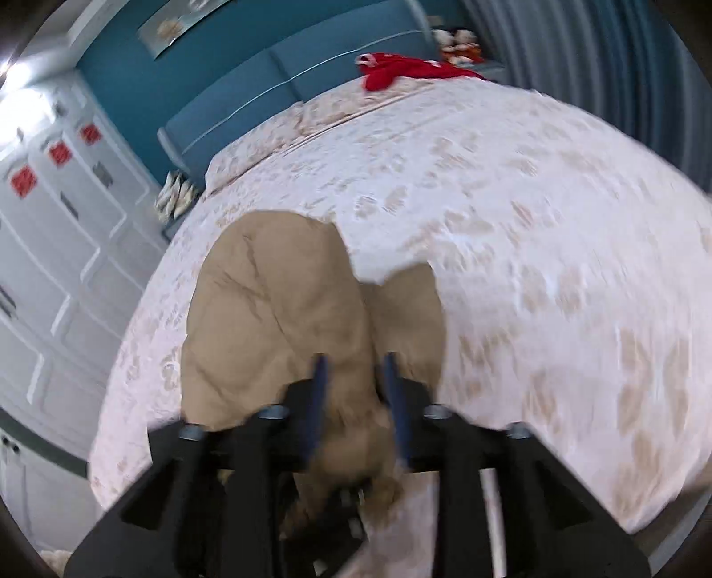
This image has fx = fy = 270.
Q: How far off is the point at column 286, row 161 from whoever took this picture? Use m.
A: Approximately 1.072 m.
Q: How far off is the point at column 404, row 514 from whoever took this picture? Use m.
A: Approximately 0.186 m.
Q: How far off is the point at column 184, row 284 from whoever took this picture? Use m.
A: Approximately 0.743 m.
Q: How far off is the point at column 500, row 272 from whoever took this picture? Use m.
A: Approximately 0.314 m.
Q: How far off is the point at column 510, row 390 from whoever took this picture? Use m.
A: Approximately 0.223 m.
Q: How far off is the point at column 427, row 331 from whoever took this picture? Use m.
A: Approximately 0.239 m.
